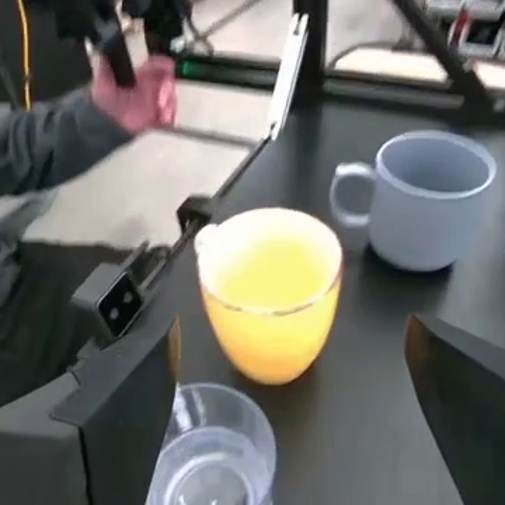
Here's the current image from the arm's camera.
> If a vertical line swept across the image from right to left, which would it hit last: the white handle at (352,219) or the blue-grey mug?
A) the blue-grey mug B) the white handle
B
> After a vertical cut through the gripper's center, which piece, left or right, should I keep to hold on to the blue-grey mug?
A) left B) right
B
